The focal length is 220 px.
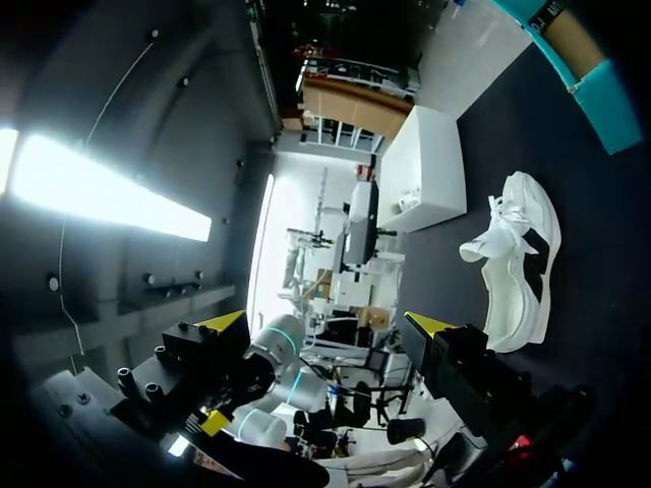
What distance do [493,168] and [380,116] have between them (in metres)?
3.363

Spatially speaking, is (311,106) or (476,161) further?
(311,106)

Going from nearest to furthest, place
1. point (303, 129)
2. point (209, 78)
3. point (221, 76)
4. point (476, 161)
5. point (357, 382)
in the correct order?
point (476, 161) → point (357, 382) → point (209, 78) → point (221, 76) → point (303, 129)

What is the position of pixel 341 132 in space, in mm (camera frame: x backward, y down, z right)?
(-4977, -2720, 353)

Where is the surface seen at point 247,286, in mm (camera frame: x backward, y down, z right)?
(-4824, 1102, -1900)

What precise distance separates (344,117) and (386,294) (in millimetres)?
3074

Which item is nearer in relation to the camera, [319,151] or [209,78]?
[209,78]

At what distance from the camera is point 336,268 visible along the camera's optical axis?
11.277ft

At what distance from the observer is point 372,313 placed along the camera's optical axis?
2955 millimetres

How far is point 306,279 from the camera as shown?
15.086 feet

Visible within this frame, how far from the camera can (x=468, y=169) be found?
1.478ft

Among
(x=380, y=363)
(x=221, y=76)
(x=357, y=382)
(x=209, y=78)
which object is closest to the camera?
(x=380, y=363)

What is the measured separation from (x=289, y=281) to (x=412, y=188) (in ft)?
4.077

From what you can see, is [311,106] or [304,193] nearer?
[311,106]

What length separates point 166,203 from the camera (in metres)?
1.492

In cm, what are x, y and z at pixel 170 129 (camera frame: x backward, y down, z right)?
(-207.0, -151.1, -214.4)

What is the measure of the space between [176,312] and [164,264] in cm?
74.0

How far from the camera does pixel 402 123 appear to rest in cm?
308.1

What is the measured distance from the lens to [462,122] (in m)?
0.463

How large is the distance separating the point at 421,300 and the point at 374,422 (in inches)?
105.81

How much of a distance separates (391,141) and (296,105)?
2.363 meters

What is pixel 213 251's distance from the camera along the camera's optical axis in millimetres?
4154

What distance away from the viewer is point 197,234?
2.153 m
